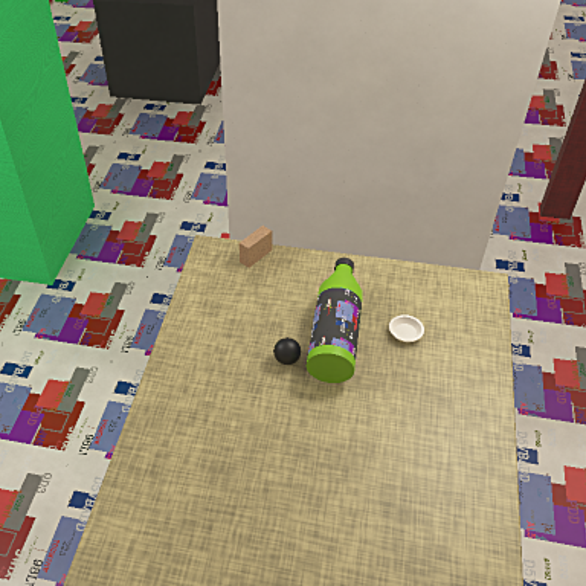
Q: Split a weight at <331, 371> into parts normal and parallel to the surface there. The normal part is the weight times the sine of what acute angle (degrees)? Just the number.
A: 0
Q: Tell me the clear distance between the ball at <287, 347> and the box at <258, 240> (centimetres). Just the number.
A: 17.9
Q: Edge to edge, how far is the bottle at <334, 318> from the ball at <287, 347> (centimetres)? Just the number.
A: 1.2
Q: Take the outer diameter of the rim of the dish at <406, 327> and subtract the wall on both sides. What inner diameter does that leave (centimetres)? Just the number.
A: 4.4
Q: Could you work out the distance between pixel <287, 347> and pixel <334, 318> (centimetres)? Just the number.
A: 7.9
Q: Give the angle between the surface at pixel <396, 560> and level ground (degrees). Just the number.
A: 0
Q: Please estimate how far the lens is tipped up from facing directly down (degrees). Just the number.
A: 43
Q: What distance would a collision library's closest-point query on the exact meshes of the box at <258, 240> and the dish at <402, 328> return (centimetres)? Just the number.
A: 24.3
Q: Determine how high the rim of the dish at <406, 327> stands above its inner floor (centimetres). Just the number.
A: 0.9
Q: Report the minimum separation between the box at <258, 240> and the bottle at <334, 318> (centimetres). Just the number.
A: 11.9
